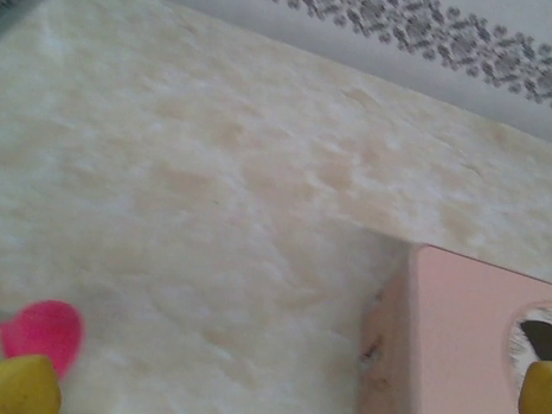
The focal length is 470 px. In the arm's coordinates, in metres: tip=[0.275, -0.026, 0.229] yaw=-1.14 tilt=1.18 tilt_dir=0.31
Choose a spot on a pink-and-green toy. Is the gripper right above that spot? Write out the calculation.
Pink-and-green toy: pixel (39, 333)
Spot straight below the gripper: below the image
Offset right in the image ≈ -0.083 m
Offset up in the image ≈ 0.069 m
Image right, in the arm's axes = (cos(yaw), sin(yaw)) = (cos(-1.14), sin(-1.14)) = (0.418, -0.909)
Image up, in the arm's axes = (-sin(yaw), cos(yaw)) = (0.909, 0.418)
Move = offset right * image right + offset up * image up = -0.083 * (0.418, -0.909) + 0.069 * (0.909, 0.418) = (0.028, 0.104) m
Goal = tip + move = (0.275, -0.026) + (0.028, 0.104) = (0.303, 0.078) m
Distance to move = sqrt(0.028^2 + 0.104^2) = 0.108 m
Lined up (within 0.02 m)? 0.108 >= 0.02, so no
